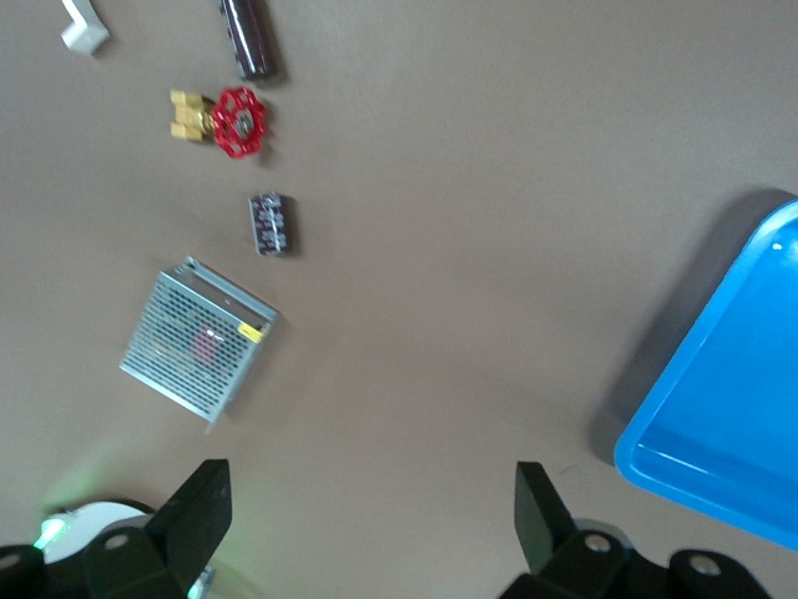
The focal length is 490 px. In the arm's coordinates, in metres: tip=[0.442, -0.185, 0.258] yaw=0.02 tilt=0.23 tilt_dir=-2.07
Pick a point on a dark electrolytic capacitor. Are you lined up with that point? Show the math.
Dark electrolytic capacitor: pixel (256, 61)
Spot straight below the gripper: (426, 289)
Gap right in the image ≈ -0.121 m
Gap up in the image ≈ 0.179 m
Image right, in the arm's axes = (cos(yaw), sin(yaw)) = (cos(0.02), sin(0.02)) = (1.000, 0.020)
Image up, in the arm's axes = (-sin(yaw), cos(yaw)) = (-0.020, 1.000)
Move = gap right · image right + gap up · image up = -0.121 · (1.000, 0.020) + 0.179 · (-0.020, 1.000) = (-0.125, 0.177) m
Goal = tip + move = (0.442, -0.185) + (-0.125, 0.177) = (0.317, -0.008) m
Length of the move = √((-0.125)² + 0.177²) = 0.217 m
Lined up (within 0.02 m)? 0.217 ≥ 0.02, so no
